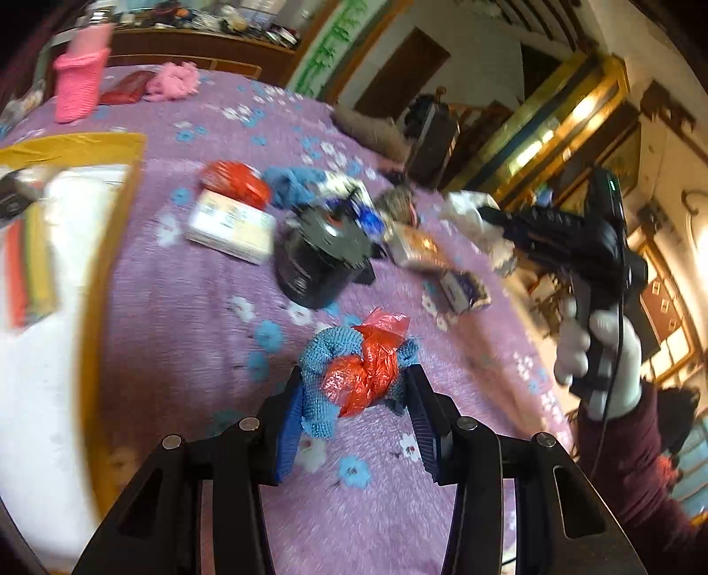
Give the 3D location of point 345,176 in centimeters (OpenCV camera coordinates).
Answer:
(-1.9, -18.3, 36.6)

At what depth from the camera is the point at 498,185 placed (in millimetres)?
1873

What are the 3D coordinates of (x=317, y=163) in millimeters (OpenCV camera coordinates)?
(-58, -196, 348)

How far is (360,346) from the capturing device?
111 millimetres

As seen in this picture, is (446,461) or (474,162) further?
(474,162)

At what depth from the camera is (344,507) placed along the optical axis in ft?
0.422

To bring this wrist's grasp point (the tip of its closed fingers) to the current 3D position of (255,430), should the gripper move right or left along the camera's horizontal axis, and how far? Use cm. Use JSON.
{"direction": "left", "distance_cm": 3.1}

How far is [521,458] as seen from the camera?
0.061 metres

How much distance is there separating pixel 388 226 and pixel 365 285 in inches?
3.36

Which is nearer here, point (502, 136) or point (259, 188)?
point (259, 188)

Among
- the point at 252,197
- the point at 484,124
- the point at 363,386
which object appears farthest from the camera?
the point at 484,124

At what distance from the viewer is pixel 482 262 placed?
45.7 cm

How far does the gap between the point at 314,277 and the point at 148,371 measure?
0.122m

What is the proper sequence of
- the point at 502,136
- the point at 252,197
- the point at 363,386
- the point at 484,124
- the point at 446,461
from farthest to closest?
the point at 484,124 → the point at 502,136 → the point at 252,197 → the point at 363,386 → the point at 446,461

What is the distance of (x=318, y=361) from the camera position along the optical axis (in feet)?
0.349

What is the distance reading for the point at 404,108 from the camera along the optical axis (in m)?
3.504

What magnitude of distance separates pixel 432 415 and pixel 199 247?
18.8cm

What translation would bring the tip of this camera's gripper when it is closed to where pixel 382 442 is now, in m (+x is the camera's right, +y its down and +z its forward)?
(0.017, 0.061, 0.038)

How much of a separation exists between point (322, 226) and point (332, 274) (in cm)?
3.3

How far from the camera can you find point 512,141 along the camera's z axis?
1.638m

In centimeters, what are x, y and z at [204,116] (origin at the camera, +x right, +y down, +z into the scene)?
(-21.9, -26.5, 27.6)

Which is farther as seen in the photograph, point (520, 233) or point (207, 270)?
point (520, 233)

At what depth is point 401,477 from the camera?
0.159 meters

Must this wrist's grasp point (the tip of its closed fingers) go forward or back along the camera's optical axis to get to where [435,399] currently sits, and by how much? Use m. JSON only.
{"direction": "back", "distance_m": 0.039}

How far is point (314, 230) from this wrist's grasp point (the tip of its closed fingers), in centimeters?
9.4

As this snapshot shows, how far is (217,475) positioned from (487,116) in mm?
3763

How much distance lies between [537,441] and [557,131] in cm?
250.8
